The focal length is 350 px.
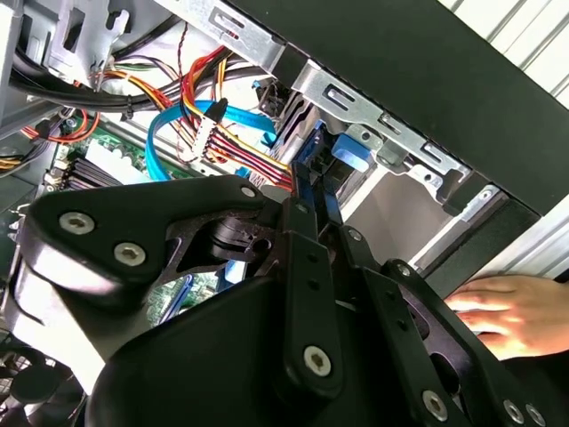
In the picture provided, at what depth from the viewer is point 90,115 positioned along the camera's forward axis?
0.959 feet

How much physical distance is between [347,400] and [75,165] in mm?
315

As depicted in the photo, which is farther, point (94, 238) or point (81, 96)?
point (81, 96)

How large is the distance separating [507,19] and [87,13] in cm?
29.8

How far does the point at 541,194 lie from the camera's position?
5.72 inches

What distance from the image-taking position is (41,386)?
12.70 inches

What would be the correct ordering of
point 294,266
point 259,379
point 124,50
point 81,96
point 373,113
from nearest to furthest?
point 259,379
point 294,266
point 373,113
point 81,96
point 124,50

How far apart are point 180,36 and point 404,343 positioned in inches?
10.67

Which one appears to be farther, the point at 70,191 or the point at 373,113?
the point at 373,113

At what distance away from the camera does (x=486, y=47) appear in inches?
4.65

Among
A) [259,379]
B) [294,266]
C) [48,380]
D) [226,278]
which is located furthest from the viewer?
[48,380]

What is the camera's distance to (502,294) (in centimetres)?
38.4

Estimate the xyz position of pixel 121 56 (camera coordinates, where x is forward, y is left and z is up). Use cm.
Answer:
(27.1, 12.6, 12.1)

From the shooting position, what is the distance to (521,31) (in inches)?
10.69

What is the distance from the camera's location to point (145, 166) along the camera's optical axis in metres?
0.308

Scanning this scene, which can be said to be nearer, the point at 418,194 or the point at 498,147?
the point at 498,147

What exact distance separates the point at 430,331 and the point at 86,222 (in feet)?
0.316

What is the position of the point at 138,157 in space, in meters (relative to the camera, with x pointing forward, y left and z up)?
(0.306, 0.127, 0.048)

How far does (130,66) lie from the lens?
0.260 meters

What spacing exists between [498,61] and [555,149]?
0.147 ft

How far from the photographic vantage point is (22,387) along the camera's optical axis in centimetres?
31.5

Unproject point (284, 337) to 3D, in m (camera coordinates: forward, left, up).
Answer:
(0.067, 0.000, -0.024)

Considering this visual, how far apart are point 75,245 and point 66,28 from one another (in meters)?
0.213
